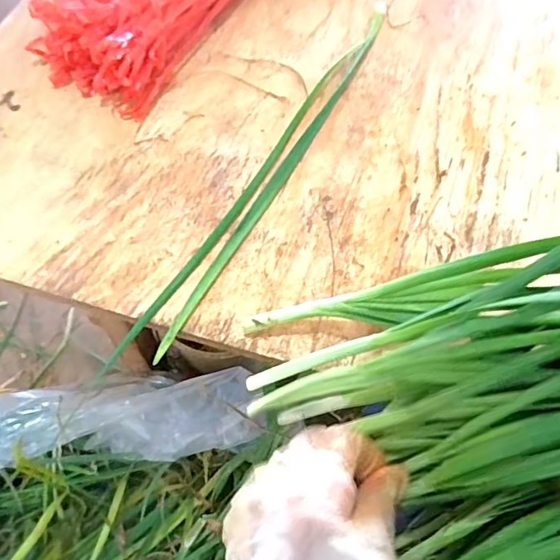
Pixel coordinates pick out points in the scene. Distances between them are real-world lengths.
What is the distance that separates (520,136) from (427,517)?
0.25 metres

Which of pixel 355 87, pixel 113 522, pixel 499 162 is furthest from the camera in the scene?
pixel 113 522

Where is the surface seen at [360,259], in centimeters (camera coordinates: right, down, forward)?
(4.9, -1.2, 30.8)

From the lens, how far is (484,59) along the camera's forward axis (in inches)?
15.00

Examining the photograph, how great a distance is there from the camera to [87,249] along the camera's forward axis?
12.48 inches

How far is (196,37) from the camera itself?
1.300ft

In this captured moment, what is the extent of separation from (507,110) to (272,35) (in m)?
0.18

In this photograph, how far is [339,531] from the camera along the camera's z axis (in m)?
0.19

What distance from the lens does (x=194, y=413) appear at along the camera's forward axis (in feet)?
1.32

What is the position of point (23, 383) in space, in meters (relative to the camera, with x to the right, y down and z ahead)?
(-0.419, 0.169, 0.824)

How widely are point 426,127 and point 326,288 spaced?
0.14m

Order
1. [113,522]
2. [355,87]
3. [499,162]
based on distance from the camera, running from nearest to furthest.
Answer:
[499,162] < [355,87] < [113,522]

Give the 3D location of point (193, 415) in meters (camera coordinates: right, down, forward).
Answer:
(-0.069, 0.108, 0.403)

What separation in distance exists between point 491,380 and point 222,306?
149 mm

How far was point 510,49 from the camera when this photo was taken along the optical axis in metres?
0.39

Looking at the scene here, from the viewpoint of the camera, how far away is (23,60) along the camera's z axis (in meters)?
0.40

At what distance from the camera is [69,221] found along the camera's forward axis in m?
0.33

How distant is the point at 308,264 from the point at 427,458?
5.01 inches

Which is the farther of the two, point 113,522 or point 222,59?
point 113,522

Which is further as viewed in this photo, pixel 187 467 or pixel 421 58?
pixel 187 467

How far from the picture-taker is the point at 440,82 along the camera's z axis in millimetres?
372

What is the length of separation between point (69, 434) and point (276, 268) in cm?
19.1

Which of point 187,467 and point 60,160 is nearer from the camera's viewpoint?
point 60,160
